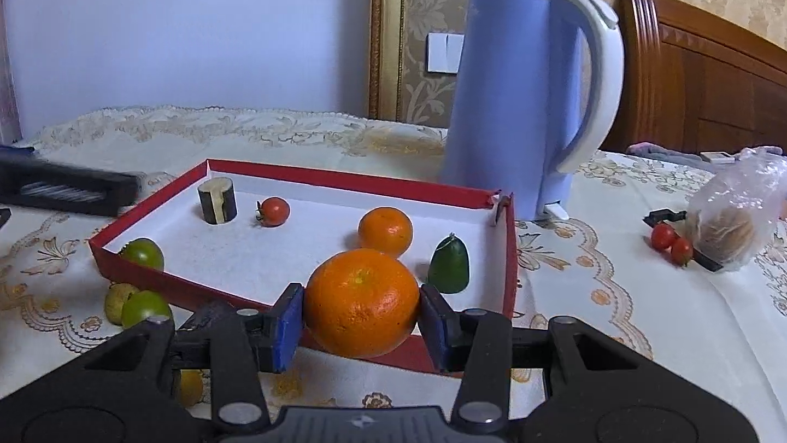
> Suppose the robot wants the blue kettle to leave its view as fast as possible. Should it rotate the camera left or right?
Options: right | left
left
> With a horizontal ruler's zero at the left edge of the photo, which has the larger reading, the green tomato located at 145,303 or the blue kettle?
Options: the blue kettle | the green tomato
the blue kettle
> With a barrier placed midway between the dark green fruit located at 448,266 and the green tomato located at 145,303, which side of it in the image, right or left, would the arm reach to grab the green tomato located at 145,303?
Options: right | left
left
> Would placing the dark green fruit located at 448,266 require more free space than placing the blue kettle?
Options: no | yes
no
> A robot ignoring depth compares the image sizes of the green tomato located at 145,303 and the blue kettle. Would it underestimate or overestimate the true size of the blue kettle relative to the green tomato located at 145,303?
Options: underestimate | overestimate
underestimate
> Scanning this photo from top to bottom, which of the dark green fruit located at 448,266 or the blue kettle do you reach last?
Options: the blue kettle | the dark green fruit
the dark green fruit
